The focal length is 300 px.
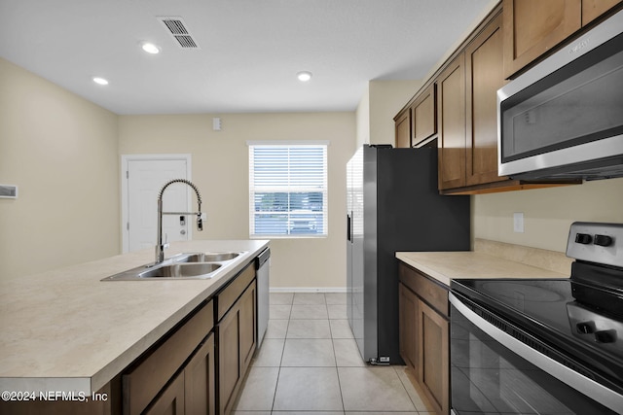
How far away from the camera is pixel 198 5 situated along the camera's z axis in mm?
2164

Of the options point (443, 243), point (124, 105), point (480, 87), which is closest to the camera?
point (480, 87)

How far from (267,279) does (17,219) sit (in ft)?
8.52

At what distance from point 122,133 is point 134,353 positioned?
480 cm

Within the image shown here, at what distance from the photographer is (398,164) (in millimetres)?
2266

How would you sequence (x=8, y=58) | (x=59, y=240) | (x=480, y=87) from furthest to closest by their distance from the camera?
(x=59, y=240) > (x=8, y=58) > (x=480, y=87)

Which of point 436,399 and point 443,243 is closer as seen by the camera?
point 436,399

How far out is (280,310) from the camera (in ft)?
12.1

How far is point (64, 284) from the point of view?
1.29 m

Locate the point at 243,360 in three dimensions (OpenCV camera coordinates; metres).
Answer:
(-0.44, 1.00, 1.97)

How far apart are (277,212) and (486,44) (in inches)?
135

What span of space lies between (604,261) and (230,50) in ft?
9.75

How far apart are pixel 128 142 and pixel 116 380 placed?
15.5 feet

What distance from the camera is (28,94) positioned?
10.3 ft

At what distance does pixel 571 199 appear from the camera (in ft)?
4.80

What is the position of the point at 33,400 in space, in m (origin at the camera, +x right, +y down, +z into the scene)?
(-0.60, 0.42, 0.65)

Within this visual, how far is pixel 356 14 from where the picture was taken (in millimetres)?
2285

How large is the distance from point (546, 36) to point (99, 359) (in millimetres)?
1749

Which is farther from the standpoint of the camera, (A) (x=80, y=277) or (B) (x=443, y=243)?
(B) (x=443, y=243)

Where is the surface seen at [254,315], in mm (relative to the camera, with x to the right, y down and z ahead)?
(-443, 841, 2348)

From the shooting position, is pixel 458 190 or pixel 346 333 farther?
pixel 346 333

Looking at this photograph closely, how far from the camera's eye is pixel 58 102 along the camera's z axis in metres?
3.52

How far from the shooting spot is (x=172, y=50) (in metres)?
2.78
